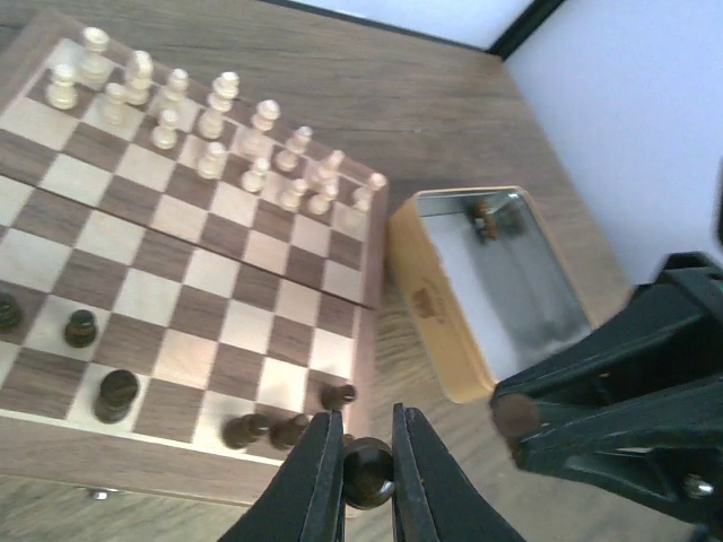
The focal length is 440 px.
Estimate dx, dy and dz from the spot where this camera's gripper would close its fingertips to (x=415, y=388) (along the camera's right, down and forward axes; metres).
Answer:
(0.040, 0.060, 0.272)

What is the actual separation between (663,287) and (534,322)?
1.112 ft

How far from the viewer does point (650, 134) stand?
25.73 inches

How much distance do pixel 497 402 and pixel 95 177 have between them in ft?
0.87

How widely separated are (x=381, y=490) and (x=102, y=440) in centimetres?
18.7

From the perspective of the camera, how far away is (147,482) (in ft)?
0.73

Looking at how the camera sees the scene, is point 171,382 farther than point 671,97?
No

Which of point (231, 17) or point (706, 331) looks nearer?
point (706, 331)

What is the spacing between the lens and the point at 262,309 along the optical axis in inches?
11.60

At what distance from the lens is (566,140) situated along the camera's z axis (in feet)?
2.45

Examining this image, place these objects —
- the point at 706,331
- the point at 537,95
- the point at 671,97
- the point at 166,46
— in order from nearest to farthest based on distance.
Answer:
the point at 706,331, the point at 166,46, the point at 671,97, the point at 537,95

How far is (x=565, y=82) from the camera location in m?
0.73

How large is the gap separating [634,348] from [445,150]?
427mm

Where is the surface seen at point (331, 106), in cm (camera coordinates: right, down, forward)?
(-3.6, -17.6, 46.2)

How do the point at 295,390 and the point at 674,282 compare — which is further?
the point at 295,390

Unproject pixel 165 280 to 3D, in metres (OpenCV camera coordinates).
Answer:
(-0.122, 0.003, 0.268)

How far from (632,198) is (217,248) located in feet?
2.14

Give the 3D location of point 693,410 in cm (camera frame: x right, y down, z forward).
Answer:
(9.9, 4.1, 13.3)

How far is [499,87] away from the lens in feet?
2.32

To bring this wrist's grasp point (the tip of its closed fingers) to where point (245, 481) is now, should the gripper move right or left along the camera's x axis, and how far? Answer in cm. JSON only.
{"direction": "left", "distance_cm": 6.8}

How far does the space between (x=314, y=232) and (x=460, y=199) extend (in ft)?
0.60

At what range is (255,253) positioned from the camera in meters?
0.31

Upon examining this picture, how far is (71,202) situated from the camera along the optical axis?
0.844 ft

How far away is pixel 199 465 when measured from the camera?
0.777 ft

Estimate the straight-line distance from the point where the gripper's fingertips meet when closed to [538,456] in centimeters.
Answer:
7.6

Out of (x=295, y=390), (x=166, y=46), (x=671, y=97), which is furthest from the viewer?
(x=671, y=97)

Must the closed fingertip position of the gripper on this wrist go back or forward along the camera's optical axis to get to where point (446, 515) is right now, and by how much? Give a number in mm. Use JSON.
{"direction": "back", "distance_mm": 41}
